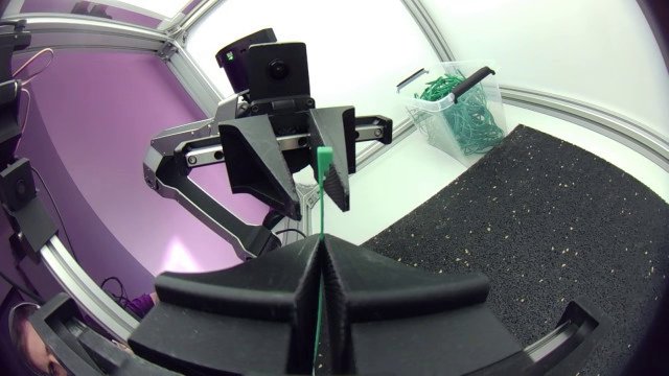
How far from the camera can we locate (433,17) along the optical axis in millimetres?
591

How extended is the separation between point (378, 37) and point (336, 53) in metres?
0.155

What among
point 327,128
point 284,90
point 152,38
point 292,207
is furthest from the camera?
point 152,38

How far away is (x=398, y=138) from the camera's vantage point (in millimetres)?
762

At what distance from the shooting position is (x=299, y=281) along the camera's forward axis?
49 mm

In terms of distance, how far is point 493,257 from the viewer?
0.839ft

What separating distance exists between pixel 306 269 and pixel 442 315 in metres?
0.037

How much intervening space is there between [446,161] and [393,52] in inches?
16.32

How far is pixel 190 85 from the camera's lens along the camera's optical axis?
64.5 cm

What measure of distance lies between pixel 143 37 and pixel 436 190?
851 mm

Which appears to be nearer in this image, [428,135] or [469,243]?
[469,243]

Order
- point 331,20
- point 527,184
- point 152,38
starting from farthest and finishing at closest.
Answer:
point 331,20, point 152,38, point 527,184

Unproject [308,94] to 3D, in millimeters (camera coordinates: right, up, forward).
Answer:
(-12, 63, 177)

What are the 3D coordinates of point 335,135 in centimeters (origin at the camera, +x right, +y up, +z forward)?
(0.6, 2.2, 12.9)

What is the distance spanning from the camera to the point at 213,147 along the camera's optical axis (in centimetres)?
15.5

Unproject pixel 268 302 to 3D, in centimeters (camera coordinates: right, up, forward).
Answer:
(-1.0, -2.2, 3.6)

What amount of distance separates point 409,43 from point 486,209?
0.612 m

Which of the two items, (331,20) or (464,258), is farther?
(331,20)

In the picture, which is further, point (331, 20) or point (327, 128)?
point (331, 20)

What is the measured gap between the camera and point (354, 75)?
2.338 ft

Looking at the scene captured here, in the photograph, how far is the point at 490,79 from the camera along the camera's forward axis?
35.5 centimetres

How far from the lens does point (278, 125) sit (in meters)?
0.167

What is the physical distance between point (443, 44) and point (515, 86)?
0.297 m
